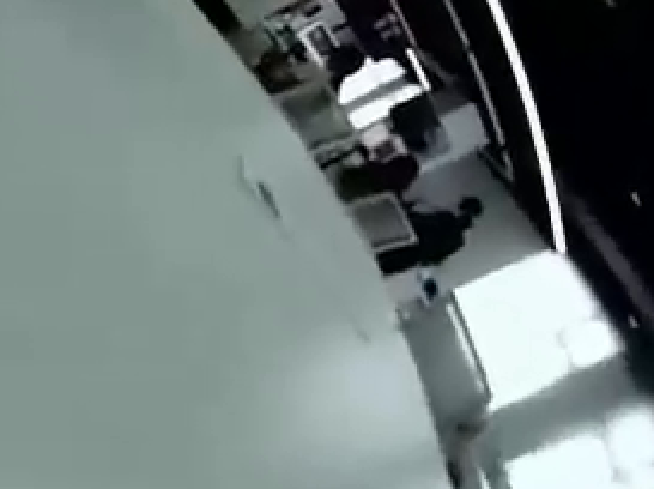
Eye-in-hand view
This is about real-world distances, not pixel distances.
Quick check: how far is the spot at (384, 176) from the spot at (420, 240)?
roughly 1.8 feet
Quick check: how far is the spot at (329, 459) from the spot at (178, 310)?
roughly 0.5 feet
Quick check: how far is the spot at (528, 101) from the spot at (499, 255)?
roughly 7.3 feet
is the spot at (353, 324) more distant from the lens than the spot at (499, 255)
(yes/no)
No
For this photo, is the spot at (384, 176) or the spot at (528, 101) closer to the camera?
The spot at (384, 176) is nearer.
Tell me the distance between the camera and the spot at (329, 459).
I'd estimate 1.1 feet.
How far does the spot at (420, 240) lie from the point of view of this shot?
The spot at (420, 240) sits about 11.6 feet away.
